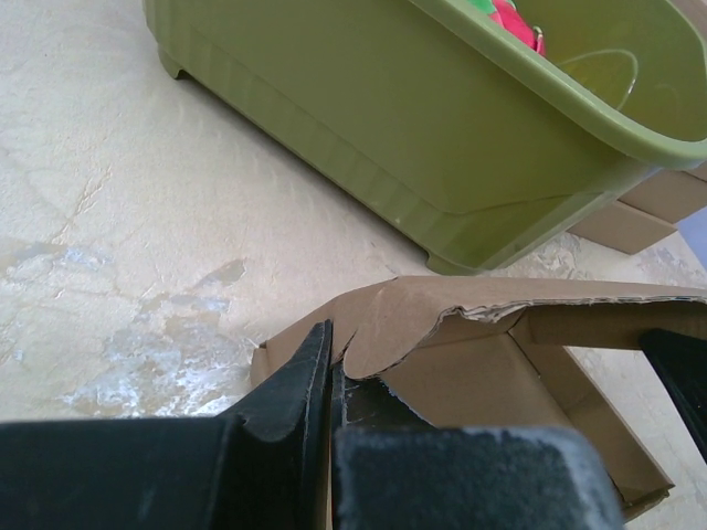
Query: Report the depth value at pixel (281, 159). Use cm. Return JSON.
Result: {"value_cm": 32.6}
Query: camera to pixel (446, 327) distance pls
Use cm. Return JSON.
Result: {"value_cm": 25.2}
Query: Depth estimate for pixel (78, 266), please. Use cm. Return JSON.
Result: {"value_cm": 23.1}
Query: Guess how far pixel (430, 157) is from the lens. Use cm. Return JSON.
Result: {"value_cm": 24.7}
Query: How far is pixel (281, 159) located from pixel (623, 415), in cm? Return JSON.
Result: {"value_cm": 33.1}
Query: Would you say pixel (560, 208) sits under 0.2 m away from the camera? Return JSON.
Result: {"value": false}
